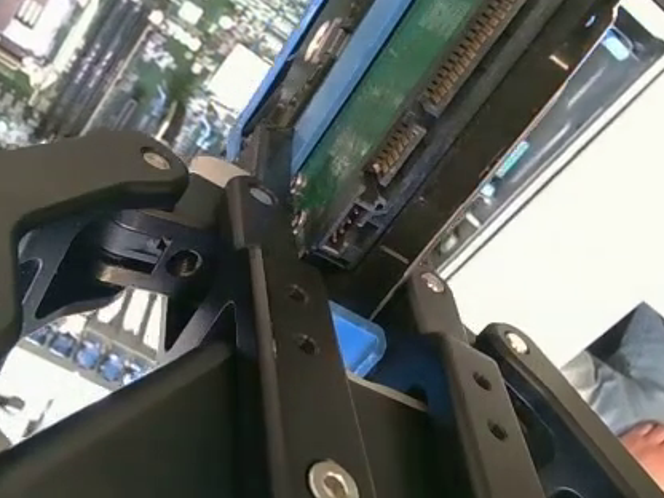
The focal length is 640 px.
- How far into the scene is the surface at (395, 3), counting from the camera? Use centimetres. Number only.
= 13.5
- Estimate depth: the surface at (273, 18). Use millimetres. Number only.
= 462
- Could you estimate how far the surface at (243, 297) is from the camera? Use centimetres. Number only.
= 9.1
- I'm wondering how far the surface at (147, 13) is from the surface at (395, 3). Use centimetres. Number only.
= 37.0
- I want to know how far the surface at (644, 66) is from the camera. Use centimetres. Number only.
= 33.9
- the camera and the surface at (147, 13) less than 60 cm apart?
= yes
